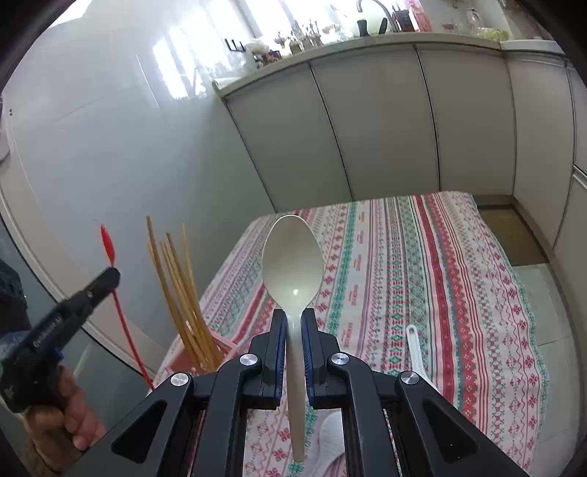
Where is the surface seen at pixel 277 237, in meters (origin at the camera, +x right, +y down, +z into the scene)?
(-0.010, -0.013, 0.140)

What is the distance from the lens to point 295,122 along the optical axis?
79.9 cm

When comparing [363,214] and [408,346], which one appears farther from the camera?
[363,214]

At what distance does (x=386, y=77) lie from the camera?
1.846 feet

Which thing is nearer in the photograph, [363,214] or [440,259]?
[440,259]

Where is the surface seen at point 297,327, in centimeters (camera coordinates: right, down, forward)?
(0.2, 3.8, 11.9)

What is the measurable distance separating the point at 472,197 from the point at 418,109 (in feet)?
1.460

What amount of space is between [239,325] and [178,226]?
1.382ft

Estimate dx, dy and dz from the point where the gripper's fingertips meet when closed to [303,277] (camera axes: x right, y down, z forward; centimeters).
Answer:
(0.4, -2.4, 1.1)

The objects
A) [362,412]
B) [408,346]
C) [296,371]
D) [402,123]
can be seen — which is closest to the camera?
[362,412]

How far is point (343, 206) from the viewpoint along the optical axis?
1.796 ft

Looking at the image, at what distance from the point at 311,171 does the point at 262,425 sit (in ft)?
3.051

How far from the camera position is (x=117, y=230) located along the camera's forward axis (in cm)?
44.1

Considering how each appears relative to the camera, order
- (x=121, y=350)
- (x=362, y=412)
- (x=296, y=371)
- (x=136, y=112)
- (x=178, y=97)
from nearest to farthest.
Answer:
1. (x=362, y=412)
2. (x=296, y=371)
3. (x=121, y=350)
4. (x=136, y=112)
5. (x=178, y=97)

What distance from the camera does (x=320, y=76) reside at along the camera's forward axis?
2.080 ft

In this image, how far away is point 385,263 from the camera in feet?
1.207

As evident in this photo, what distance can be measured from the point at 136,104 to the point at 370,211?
74.3cm

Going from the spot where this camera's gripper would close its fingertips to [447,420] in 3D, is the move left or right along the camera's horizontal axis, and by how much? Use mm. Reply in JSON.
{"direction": "right", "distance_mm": 45}

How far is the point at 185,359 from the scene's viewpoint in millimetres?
235

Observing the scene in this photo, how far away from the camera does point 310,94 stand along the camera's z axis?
69.5 centimetres

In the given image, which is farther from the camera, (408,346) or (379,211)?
(379,211)

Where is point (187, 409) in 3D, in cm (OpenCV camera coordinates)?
(-3.5, 4.9, 5.5)

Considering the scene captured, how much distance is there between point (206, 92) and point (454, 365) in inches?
42.73

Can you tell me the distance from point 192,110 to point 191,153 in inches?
7.23

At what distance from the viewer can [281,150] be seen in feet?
2.966

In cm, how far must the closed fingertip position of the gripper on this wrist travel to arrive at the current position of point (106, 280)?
17.5

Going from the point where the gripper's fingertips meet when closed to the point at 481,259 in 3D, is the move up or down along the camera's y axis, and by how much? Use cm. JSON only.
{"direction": "up", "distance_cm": 3.4}
